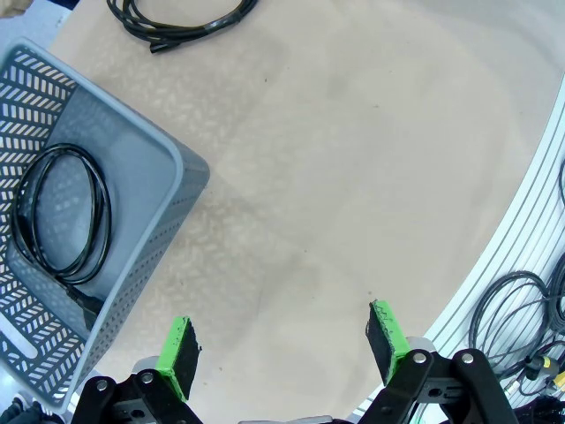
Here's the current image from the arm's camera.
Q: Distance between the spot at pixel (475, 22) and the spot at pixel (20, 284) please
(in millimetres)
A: approx. 682 mm
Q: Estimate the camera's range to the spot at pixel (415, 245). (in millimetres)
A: approx. 328 mm
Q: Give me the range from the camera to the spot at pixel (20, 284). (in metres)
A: approx. 0.322 m
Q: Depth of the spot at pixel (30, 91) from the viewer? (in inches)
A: approx. 9.2 in
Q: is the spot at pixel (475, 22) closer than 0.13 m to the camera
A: no
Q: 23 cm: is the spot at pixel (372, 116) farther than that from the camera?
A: yes
